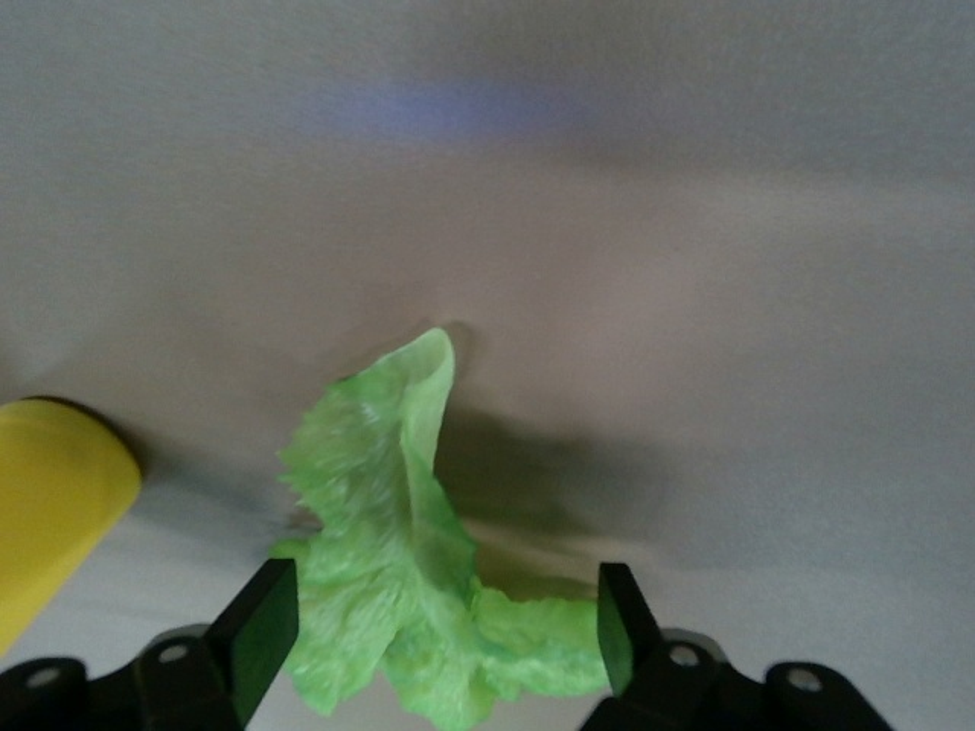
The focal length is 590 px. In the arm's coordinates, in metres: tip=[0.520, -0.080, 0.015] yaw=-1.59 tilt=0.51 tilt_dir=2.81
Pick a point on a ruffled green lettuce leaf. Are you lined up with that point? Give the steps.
Ruffled green lettuce leaf: pixel (396, 579)
Going straight down, the gripper lands at: (452, 582)
Offset right in the image ≈ -0.018 m
Offset up in the image ≈ -0.009 m
Image right, in the arm's axes = (cos(yaw), sin(yaw)) = (cos(-1.59), sin(-1.59)) = (-0.019, -1.000)
Image up, in the arm's axes = (-sin(yaw), cos(yaw)) = (1.000, -0.019)
Move = offset right * image right + offset up * image up = -0.018 * (-0.019, -1.000) + (-0.009) * (1.000, -0.019) = (-0.009, 0.018) m
Goal = tip + move = (0.520, -0.080) + (-0.009, 0.018) = (0.511, -0.062) m
Distance to move = sqrt((-0.009)^2 + 0.018^2) = 0.02012 m
Lined up (within 0.02 m)? 0.02012 >= 0.02, so no
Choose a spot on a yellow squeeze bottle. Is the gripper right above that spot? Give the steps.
Yellow squeeze bottle: pixel (44, 501)
Going straight down, the gripper lands at: (452, 582)
Offset right in the image ≈ -0.109 m
Offset up in the image ≈ 0.023 m
Image right, in the arm's axes = (cos(yaw), sin(yaw)) = (cos(-1.59), sin(-1.59)) = (-0.019, -1.000)
Image up, in the arm's axes = (-sin(yaw), cos(yaw)) = (1.000, -0.019)
Move = offset right * image right + offset up * image up = -0.109 * (-0.019, -1.000) + 0.023 * (1.000, -0.019) = (0.025, 0.109) m
Goal = tip + move = (0.520, -0.080) + (0.025, 0.109) = (0.545, 0.029) m
Distance to move = sqrt(0.025^2 + 0.109^2) = 0.112 m
Lined up (within 0.02 m)? 0.112 >= 0.02, so no
